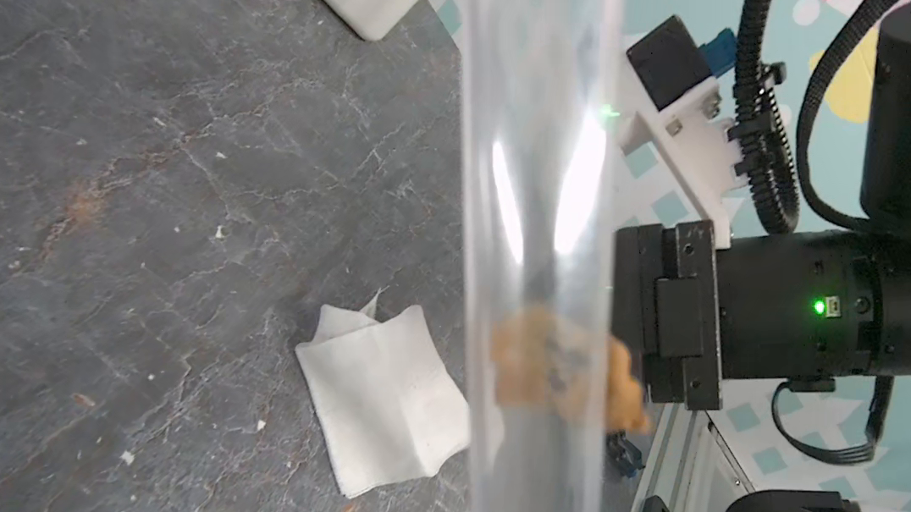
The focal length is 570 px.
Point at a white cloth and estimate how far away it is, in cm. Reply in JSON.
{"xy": [390, 406], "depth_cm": 26.6}
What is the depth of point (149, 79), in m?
0.287
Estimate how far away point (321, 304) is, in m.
0.309
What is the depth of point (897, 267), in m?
0.201
